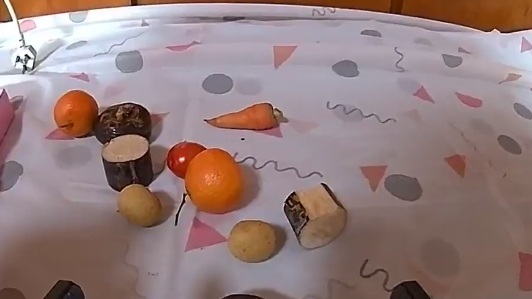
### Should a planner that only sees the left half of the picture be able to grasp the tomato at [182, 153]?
yes

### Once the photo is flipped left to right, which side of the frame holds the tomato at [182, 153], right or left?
right

